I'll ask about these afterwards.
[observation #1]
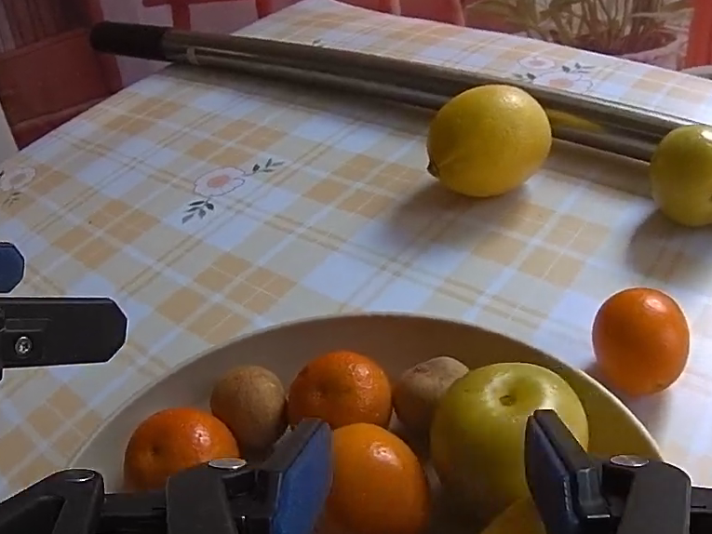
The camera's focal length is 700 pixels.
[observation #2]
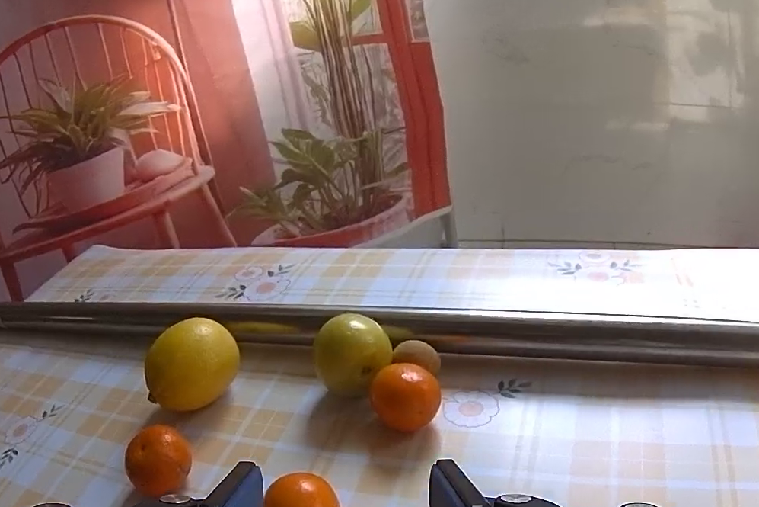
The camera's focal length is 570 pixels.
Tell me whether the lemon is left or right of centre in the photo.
Left.

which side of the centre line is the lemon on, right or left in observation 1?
Right.

